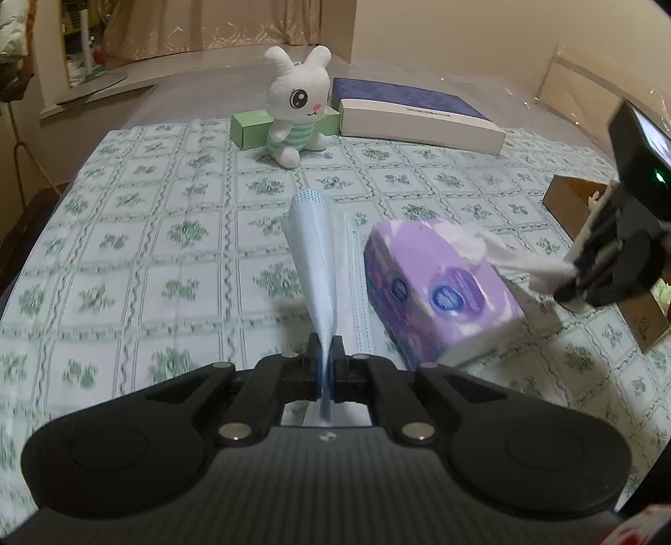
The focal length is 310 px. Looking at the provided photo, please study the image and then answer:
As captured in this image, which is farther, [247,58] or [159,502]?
[247,58]

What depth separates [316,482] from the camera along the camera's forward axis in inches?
1.80

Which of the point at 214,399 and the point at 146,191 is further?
the point at 146,191

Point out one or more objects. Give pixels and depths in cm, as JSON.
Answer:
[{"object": "green box", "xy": [249, 128], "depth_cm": 46.4}, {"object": "tablecloth", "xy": [125, 260], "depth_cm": 29.1}, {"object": "light blue face mask", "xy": [316, 260], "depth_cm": 16.6}]

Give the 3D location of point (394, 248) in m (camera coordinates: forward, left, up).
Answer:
(0.254, -0.055, 0.014)

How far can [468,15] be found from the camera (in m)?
0.993

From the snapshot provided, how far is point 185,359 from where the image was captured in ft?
0.752

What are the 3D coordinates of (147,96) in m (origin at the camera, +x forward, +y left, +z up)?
(0.716, 0.530, 0.498)

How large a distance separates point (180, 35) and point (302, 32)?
2.469 ft

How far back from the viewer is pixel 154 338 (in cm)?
23.7

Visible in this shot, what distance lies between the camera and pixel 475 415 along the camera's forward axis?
0.201ft

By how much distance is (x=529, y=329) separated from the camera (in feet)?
0.918

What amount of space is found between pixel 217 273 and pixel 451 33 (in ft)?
4.872

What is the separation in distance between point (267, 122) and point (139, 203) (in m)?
0.244

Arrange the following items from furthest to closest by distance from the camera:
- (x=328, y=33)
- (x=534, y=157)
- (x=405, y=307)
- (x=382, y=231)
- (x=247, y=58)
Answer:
(x=328, y=33) → (x=247, y=58) → (x=534, y=157) → (x=382, y=231) → (x=405, y=307)

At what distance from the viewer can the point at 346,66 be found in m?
1.025

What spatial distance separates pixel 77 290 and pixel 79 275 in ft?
0.071

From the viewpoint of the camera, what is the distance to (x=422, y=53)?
1.128 meters
